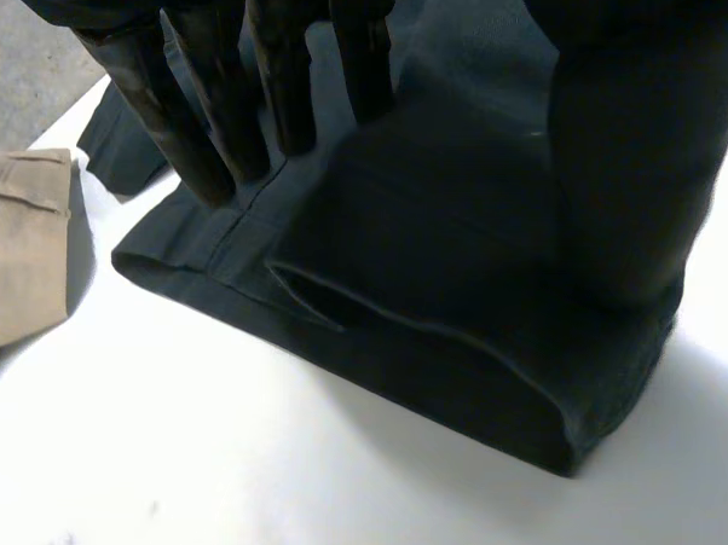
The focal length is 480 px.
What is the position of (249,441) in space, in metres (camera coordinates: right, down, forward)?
(-0.040, 0.060, 0.167)

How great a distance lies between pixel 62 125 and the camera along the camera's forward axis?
1.831 ft

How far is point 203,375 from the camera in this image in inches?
7.55

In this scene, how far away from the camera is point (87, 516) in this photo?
17.4 cm

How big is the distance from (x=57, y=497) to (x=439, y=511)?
0.489 feet

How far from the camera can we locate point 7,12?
20.67 inches

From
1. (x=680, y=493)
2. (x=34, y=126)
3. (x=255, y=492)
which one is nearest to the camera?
(x=680, y=493)

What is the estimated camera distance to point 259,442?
16.6 cm

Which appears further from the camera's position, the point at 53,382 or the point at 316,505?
the point at 53,382

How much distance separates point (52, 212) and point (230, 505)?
20.8 cm

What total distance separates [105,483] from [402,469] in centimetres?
11.5

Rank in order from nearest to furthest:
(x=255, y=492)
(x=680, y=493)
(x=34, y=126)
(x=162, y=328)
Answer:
(x=680, y=493) < (x=255, y=492) < (x=162, y=328) < (x=34, y=126)

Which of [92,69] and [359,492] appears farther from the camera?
[92,69]

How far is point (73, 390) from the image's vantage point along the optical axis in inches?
8.37

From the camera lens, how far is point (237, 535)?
5.98 inches

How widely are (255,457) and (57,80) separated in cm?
60.9

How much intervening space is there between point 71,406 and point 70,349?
3.3 cm

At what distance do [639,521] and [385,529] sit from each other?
6.7cm

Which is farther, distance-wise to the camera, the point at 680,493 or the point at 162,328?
the point at 162,328

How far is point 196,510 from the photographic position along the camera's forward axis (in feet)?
0.528

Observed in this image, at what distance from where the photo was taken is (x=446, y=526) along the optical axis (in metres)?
0.133

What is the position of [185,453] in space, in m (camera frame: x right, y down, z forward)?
(-0.065, 0.066, 0.174)

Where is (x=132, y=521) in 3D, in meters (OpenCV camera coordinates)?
(-0.082, 0.088, 0.167)
